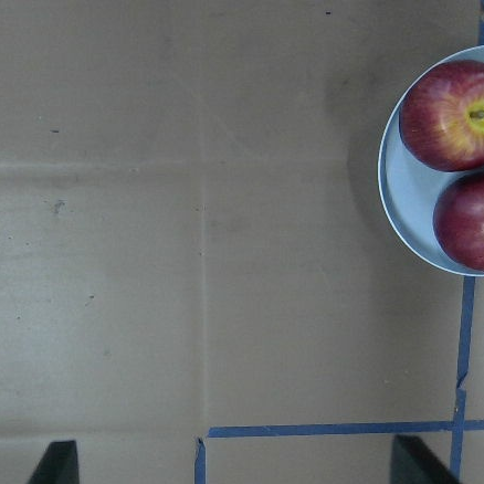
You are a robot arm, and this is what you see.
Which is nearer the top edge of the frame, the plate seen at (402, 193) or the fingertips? the plate seen at (402, 193)
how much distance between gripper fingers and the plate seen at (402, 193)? 33.0 centimetres
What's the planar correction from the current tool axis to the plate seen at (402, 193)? right: 15.8 centimetres, up: 9.0 centimetres
